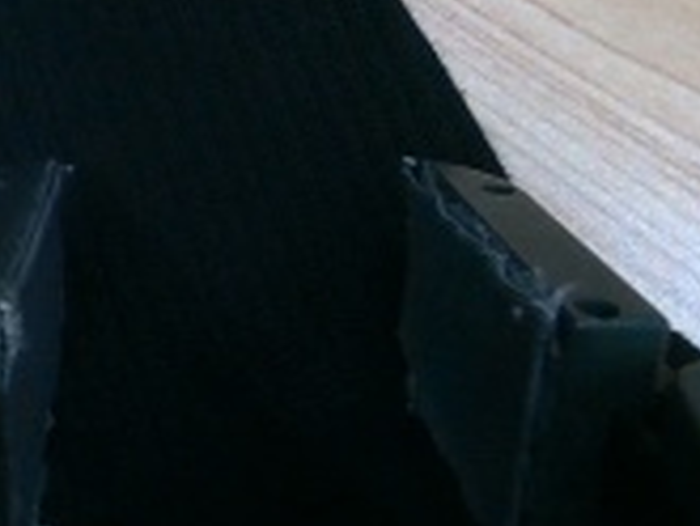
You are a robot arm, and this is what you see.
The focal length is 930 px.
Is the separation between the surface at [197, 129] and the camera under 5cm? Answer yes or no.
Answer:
no
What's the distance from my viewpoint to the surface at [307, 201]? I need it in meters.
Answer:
approximately 0.098m
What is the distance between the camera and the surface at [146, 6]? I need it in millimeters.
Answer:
approximately 98mm
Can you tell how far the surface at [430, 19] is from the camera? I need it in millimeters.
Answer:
approximately 122mm
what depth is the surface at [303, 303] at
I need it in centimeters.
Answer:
approximately 9.6cm
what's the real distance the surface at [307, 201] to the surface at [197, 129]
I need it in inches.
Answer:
approximately 0.5in
